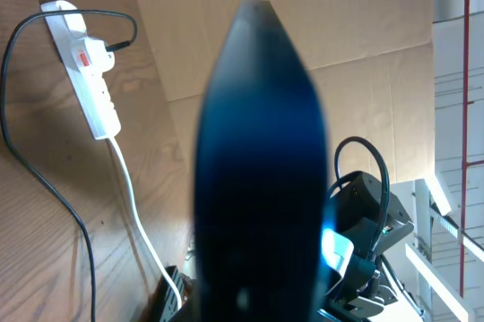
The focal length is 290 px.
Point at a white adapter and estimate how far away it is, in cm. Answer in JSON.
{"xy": [86, 57], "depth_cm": 41.4}
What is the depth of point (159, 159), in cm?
74.6
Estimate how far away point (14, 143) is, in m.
0.322
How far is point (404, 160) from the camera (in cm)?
90.2
